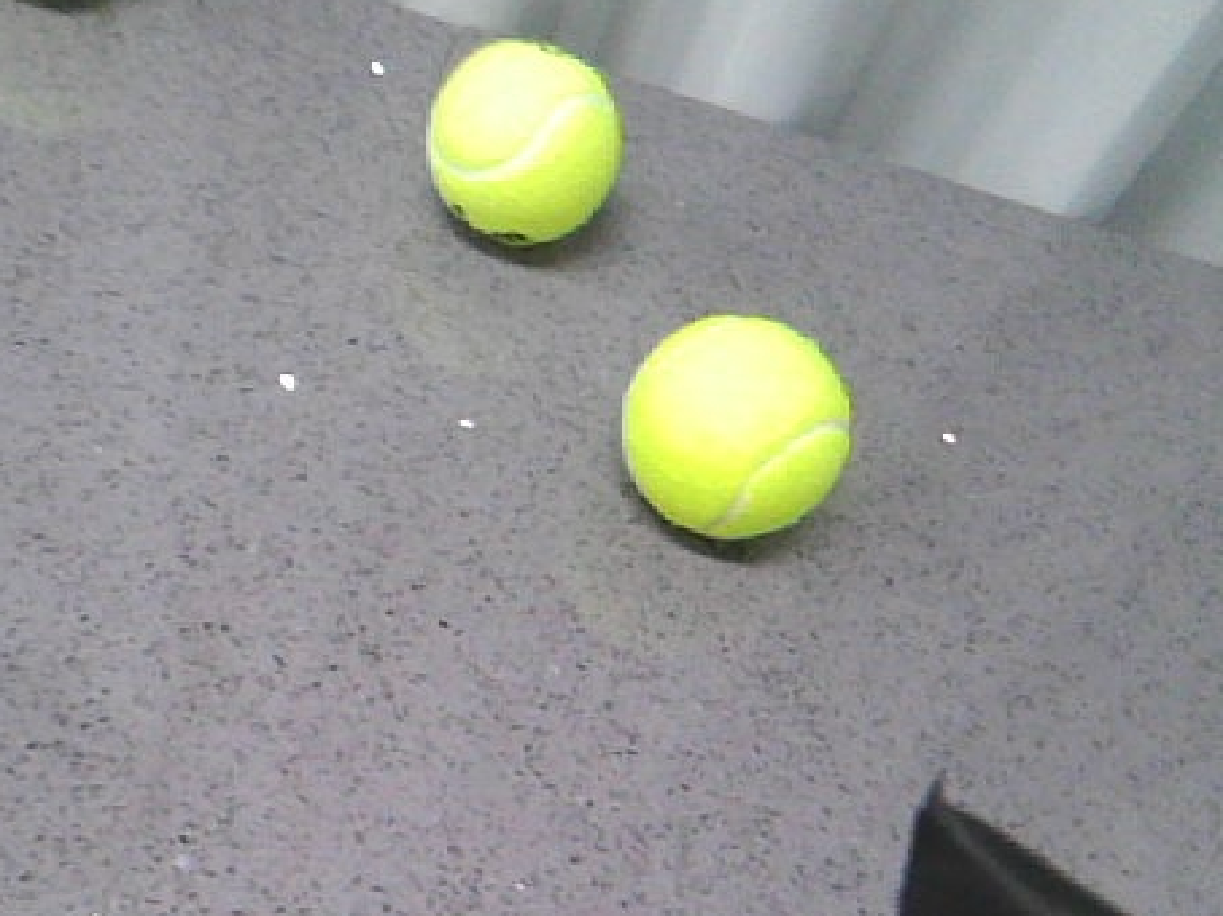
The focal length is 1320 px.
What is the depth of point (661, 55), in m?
0.59
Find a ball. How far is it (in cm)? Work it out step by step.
Position in the image: (523, 138)
Endpoints: (525, 41), (525, 243)
Size in the image = 243 − 41 = 202 px
Actual size ≈ 6.6 cm
Depth = focal length × actual size / size in the image = 1320 × 6.6 / 202 = 43.1 cm
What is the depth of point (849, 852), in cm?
35.8
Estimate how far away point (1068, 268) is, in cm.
55.7
